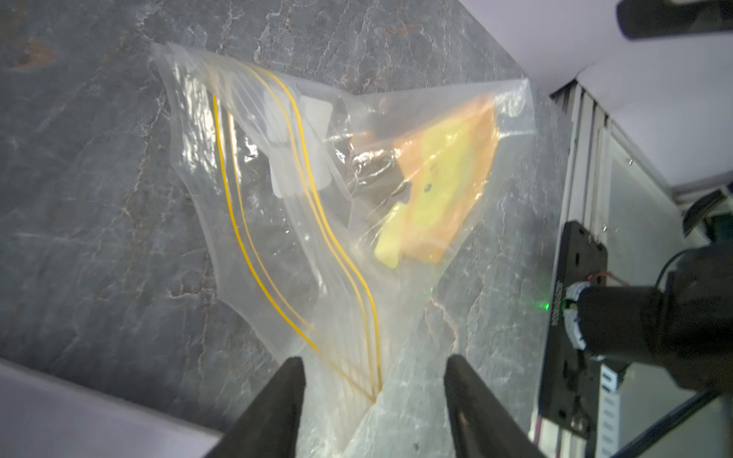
Input: sideways + vertical offset from gripper axis to the ziploc bag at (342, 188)
[centimetres] Tell me briefly.
Output: Shift 1.9 cm left and 2.8 cm up.
Input: Let me know the depth of the ziploc bag. [centimetres] Tell me briefly.
Output: Maybe 18.1 cm.
